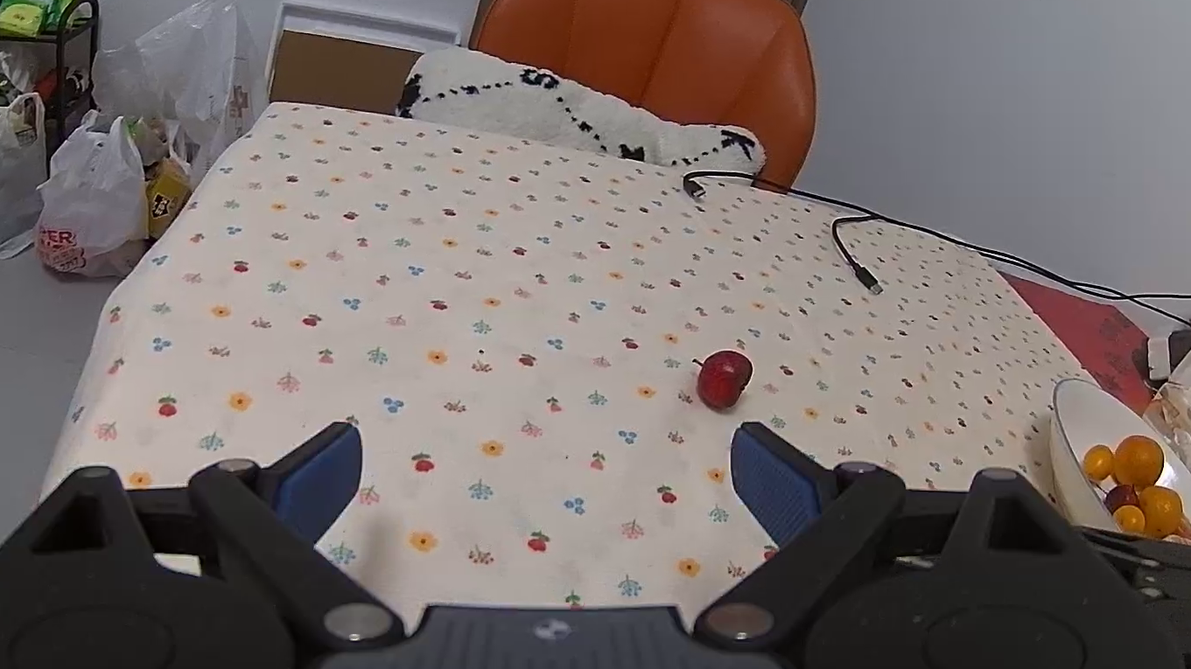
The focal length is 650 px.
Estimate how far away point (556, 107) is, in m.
0.796
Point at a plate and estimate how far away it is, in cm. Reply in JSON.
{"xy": [1088, 417], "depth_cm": 33.1}
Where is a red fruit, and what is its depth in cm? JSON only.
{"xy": [723, 378], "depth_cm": 26.9}
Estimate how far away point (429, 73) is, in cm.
79.0
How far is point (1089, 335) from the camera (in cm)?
56.8
